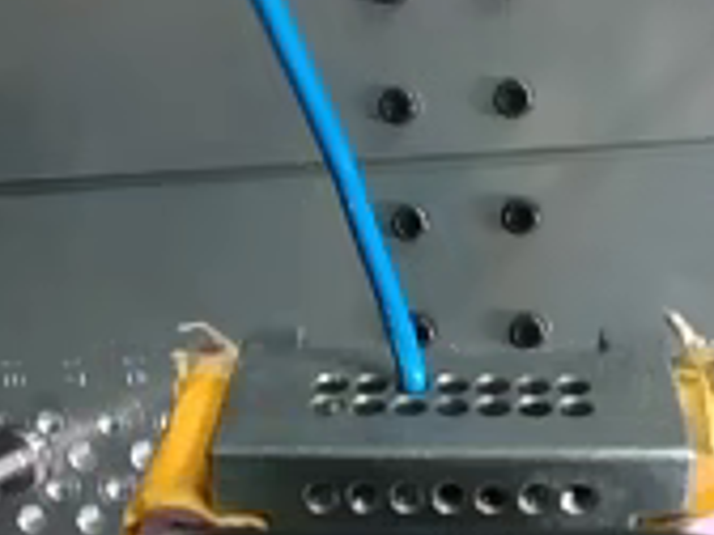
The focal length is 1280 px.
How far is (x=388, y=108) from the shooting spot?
0.337 meters

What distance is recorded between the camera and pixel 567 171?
1.065 feet

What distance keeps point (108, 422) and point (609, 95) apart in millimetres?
173

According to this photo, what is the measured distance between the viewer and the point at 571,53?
320 mm

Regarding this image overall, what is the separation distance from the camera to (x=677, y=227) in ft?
1.041

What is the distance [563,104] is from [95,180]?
0.444 feet

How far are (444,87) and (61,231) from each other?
121 millimetres

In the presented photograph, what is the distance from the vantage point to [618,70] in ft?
1.040

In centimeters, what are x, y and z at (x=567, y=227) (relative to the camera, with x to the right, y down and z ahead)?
(5.4, -1.0, 32.7)

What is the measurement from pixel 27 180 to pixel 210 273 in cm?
6.1

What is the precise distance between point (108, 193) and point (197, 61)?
1.84 inches

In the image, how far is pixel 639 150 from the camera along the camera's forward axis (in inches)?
12.57

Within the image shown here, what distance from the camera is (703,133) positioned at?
1.026 feet

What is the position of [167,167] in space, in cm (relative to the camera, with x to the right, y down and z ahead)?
(-5.2, -2.7, 36.1)

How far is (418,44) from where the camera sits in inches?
13.10

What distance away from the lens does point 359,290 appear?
1.142 ft

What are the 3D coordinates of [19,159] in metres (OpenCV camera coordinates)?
(-0.096, -0.030, 0.376)

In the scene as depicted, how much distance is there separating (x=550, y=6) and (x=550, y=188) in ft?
0.149
